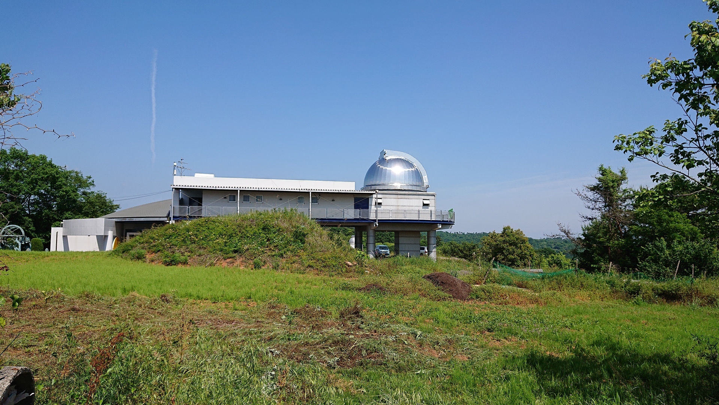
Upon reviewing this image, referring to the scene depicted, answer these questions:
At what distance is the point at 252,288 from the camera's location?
564 inches

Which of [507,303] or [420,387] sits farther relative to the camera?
[507,303]

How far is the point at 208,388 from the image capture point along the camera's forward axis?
485 cm

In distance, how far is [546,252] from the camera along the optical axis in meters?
64.0

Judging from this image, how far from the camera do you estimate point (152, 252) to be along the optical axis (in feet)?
79.1

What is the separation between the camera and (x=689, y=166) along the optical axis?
564 centimetres

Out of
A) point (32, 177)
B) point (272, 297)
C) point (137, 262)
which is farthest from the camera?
point (32, 177)

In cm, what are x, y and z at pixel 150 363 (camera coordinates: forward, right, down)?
(512, -250, 193)

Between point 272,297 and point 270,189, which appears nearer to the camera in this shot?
point 272,297

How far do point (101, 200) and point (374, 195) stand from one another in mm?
40442

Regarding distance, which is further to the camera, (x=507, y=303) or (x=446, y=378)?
(x=507, y=303)

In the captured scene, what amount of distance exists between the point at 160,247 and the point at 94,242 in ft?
55.2

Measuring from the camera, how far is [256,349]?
6727mm

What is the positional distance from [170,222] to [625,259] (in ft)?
104

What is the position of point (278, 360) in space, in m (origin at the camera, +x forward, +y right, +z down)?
(6.18, -1.17, 2.28)

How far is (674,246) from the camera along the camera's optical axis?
19.5 meters

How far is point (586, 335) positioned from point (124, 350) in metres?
8.94

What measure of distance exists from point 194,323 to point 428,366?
4371 mm

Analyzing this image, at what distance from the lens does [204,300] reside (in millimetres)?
12398

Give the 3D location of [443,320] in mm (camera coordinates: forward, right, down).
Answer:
(10570, 2065, 2915)

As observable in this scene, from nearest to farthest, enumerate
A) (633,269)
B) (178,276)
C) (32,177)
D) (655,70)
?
(655,70) < (178,276) < (633,269) < (32,177)

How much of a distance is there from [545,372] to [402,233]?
29.7m

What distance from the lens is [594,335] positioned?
9.36 meters
